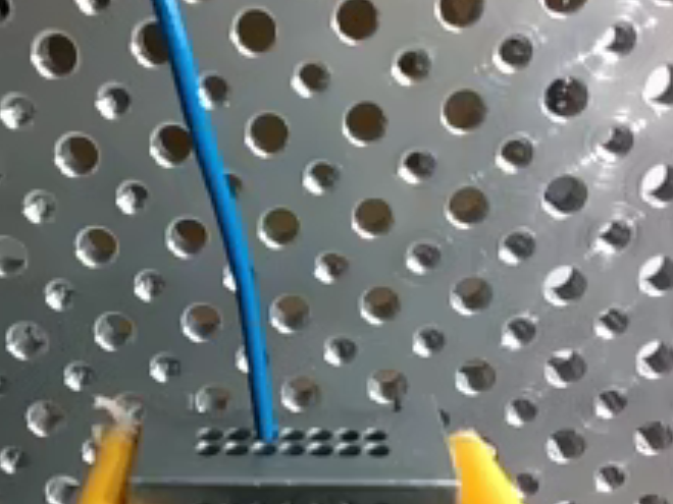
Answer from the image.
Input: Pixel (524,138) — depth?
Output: 19.4 cm
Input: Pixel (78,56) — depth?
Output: 18.5 cm
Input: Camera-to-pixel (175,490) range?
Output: 11.8 cm
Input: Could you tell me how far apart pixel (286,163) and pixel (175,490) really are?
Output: 9.1 cm
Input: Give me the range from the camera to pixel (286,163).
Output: 19.4 cm
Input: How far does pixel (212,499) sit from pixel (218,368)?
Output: 9.0 cm
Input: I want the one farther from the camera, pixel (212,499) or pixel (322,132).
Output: pixel (322,132)
